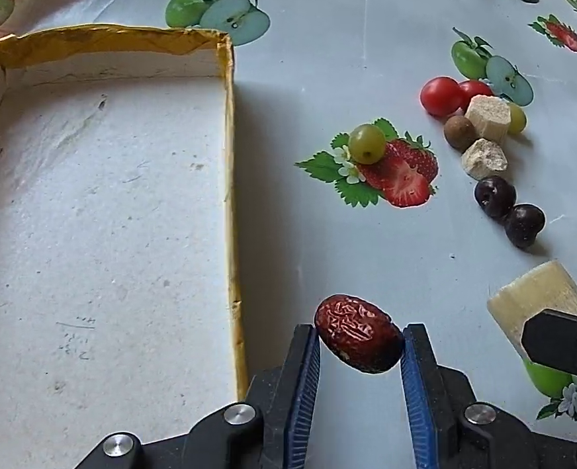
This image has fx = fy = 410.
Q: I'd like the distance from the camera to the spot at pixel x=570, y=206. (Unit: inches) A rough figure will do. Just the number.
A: 10
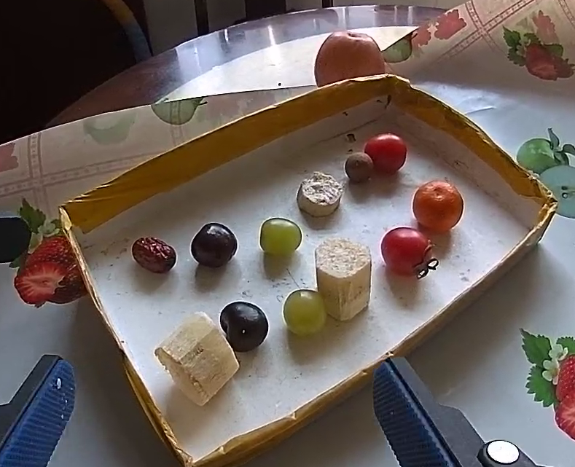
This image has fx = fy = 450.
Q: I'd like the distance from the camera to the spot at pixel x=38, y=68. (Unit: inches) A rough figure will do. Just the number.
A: 45
